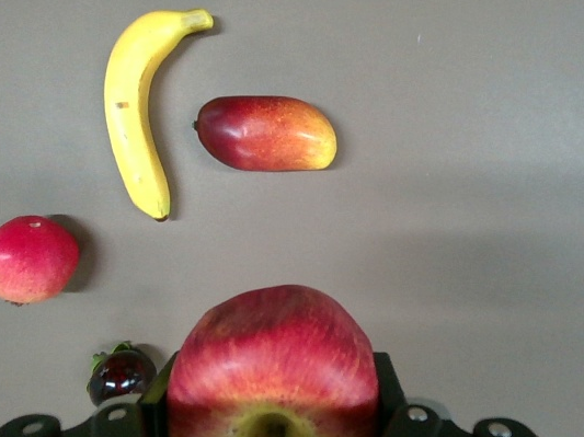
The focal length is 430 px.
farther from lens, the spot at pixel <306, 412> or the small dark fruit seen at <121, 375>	the small dark fruit seen at <121, 375>
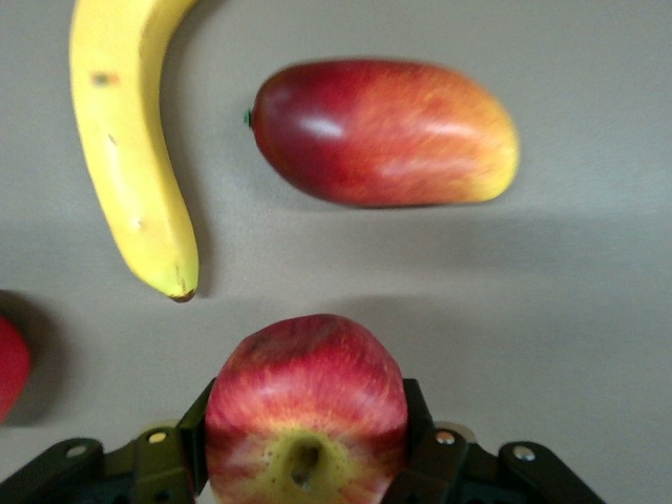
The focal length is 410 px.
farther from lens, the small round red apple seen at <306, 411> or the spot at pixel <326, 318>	the spot at pixel <326, 318>
